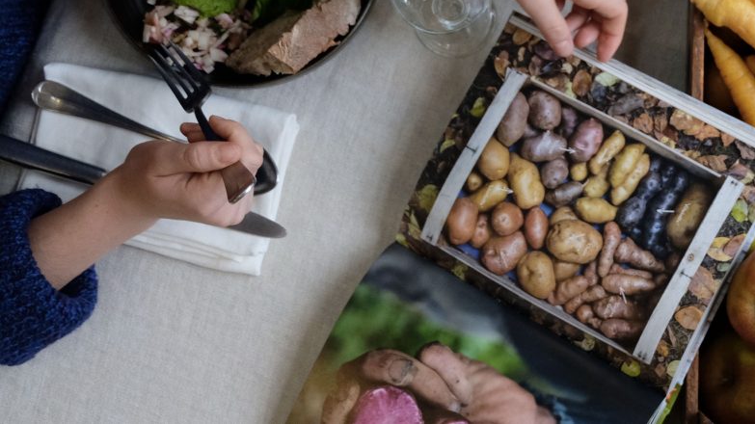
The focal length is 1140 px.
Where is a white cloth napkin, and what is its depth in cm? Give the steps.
Position in the image: (167, 120)
Edges: (43, 72), (273, 219)
Size in the image = sqrt((273 - 43)^2 + (219 - 72)^2) = 273 px
True size ≈ 21.4 cm
Distance = focal length * true size / size in the image = 1140 * 21.4 / 273 = 89.4 cm
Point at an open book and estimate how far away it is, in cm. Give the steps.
Position in the image: (552, 251)
Edges: (293, 421), (729, 117)
Size in the image = sqrt((729 - 293)^2 + (421 - 117)^2) = 532 px
True size ≈ 38.7 cm
Distance = focal length * true size / size in the image = 1140 * 38.7 / 532 = 82.9 cm
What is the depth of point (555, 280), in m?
0.826
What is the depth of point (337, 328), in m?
0.852
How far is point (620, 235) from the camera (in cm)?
82.0
